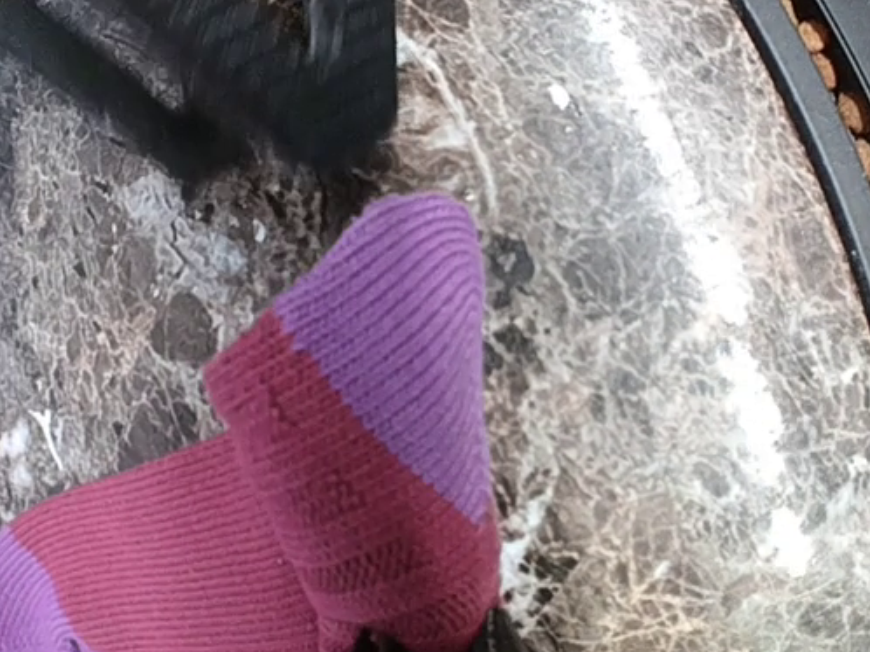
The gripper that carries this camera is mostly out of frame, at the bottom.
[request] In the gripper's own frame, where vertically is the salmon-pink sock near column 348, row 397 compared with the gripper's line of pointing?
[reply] up 1.9 in
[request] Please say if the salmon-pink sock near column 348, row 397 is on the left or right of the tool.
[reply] left
